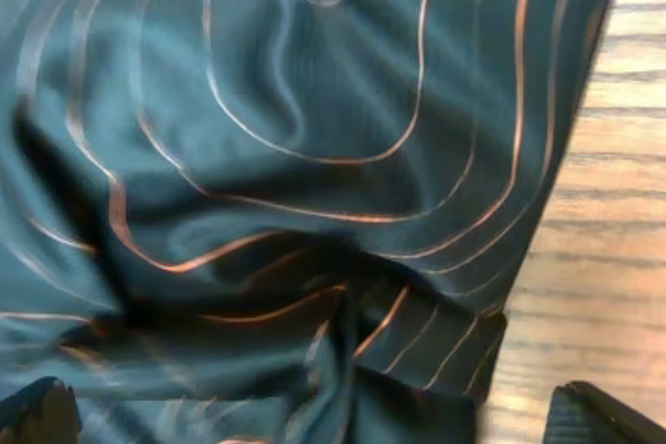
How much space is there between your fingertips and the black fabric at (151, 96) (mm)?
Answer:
96
